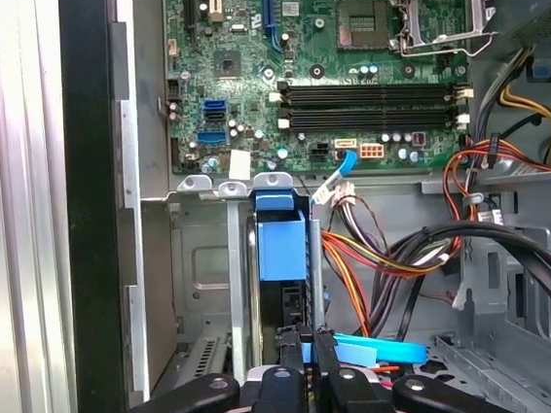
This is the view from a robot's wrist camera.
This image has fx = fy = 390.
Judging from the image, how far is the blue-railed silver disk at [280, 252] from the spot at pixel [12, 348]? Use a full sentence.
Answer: The real-world distance between the blue-railed silver disk at [280, 252] and the spot at pixel [12, 348] is approximately 11.4 in.
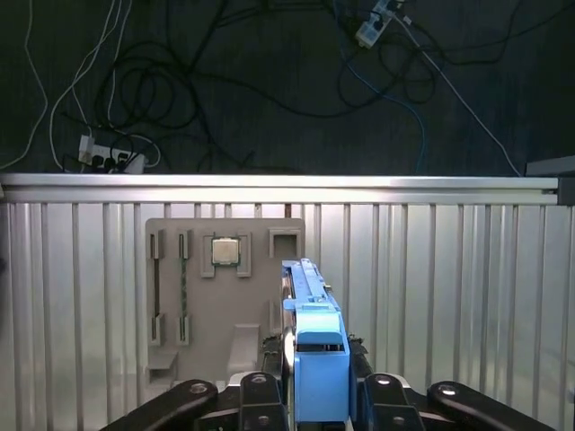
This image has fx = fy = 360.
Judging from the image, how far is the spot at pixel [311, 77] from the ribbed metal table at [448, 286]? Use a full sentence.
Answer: The real-world distance between the spot at pixel [311, 77] and the ribbed metal table at [448, 286] is approximately 39.4 in.
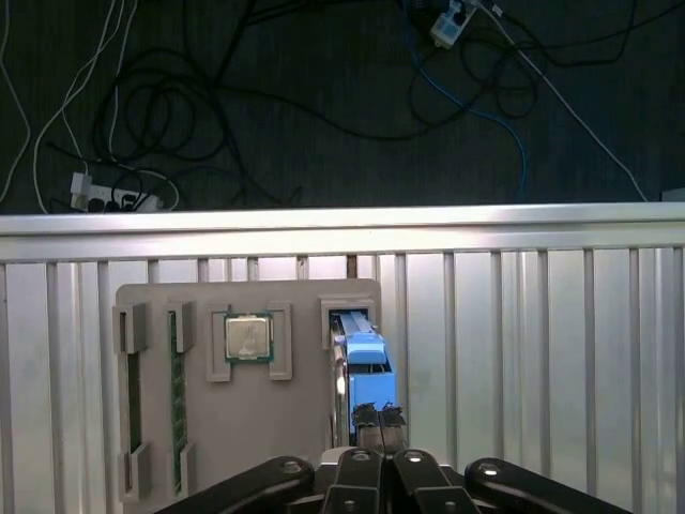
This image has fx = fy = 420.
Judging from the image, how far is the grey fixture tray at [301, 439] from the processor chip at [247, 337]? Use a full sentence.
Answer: The real-world distance between the grey fixture tray at [301, 439] and the processor chip at [247, 337] is approximately 3.7 in.
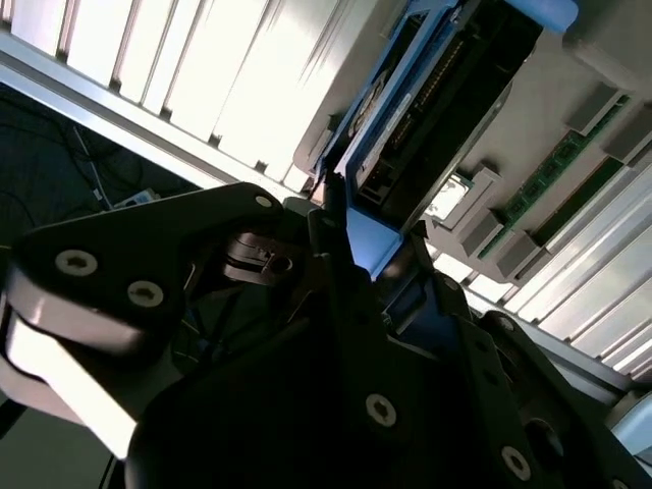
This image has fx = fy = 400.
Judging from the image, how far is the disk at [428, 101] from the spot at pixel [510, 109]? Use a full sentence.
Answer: The real-world distance between the disk at [428, 101] and the spot at pixel [510, 109] is approximately 7.1 in.
